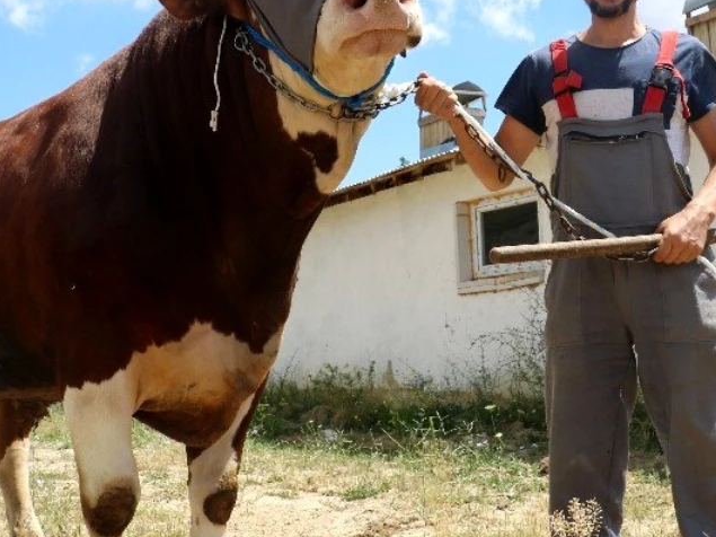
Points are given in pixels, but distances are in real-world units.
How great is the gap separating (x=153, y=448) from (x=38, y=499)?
321 cm

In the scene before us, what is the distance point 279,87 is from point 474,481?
4.52 meters

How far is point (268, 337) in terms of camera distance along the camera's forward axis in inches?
135

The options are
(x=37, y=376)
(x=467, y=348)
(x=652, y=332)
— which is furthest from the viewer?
(x=467, y=348)

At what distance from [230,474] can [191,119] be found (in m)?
1.26

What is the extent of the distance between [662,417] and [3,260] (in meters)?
2.16

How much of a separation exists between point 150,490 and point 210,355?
4.26 m

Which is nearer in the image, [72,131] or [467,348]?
[72,131]

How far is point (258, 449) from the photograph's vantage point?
9.81m

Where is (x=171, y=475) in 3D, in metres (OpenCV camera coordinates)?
(-1.38, 1.53, 7.94)

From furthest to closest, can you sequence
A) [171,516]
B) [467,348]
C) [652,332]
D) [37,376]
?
[467,348] > [171,516] > [37,376] > [652,332]

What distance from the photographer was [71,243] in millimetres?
3194

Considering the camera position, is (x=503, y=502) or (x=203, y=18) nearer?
(x=203, y=18)

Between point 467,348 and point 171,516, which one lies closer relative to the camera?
point 171,516

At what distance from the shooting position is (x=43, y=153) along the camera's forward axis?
355 cm

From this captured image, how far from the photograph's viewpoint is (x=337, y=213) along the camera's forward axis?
584 inches

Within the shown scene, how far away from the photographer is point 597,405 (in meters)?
3.09

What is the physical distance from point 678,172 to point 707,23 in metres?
9.95

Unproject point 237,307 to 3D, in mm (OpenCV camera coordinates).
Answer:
(-372, 120, 3294)

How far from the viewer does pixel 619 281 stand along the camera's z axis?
3039 mm

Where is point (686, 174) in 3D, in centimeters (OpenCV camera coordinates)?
(98, -28, 314)

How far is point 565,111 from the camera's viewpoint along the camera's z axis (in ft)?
10.2

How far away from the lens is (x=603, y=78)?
3081mm
